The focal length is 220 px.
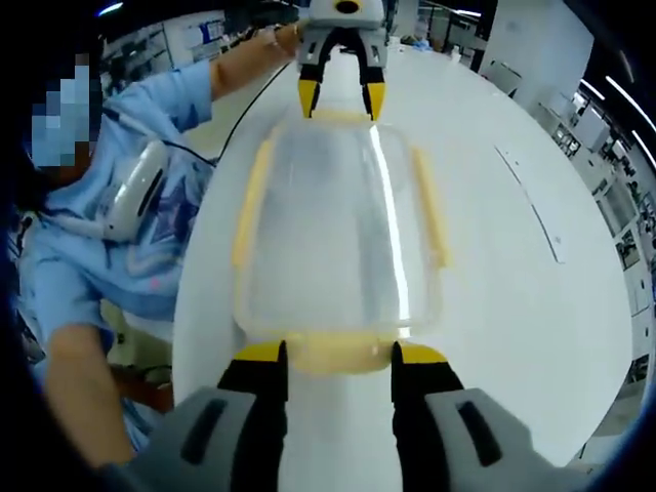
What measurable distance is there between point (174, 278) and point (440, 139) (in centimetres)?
54.9

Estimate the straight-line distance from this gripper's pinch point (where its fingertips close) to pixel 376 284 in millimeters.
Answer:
93

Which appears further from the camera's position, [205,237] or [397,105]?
[397,105]

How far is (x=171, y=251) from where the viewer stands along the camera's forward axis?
0.290 m

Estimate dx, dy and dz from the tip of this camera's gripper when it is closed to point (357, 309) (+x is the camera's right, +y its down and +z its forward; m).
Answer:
(0.006, 0.003, 0.075)

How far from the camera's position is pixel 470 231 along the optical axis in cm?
25.0

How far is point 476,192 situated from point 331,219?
23.5 centimetres

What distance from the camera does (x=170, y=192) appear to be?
0.274 m

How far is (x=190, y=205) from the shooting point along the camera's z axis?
0.318 m

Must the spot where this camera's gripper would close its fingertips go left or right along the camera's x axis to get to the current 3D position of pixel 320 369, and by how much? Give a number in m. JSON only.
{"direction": "left", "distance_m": 0.023}

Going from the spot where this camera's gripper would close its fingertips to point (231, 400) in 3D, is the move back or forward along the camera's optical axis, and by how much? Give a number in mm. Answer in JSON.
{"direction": "back", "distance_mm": 76}

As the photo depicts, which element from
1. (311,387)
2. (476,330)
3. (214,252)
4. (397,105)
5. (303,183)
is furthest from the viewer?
(397,105)

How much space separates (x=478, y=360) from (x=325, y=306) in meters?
0.177

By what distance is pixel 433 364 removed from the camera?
79 mm

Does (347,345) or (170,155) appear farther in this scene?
(170,155)

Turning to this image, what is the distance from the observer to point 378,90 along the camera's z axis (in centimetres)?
17.9

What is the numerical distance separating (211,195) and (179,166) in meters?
0.115

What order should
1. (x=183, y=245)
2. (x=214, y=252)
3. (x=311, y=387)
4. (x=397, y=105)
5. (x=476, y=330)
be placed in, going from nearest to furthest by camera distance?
(x=311, y=387), (x=476, y=330), (x=214, y=252), (x=183, y=245), (x=397, y=105)

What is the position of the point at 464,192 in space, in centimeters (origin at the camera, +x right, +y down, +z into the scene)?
(19.2, -8.7, 28.3)

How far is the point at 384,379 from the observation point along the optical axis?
17.1 cm

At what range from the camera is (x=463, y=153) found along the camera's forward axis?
33.3 centimetres

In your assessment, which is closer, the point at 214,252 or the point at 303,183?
the point at 214,252

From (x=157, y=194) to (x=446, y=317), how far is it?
0.440 m

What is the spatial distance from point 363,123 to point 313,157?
11.8cm

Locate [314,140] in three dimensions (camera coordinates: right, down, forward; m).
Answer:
(-0.042, -0.179, 0.324)

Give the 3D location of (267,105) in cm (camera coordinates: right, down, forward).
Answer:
(-17.2, -34.1, 40.8)

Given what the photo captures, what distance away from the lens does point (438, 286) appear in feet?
0.704
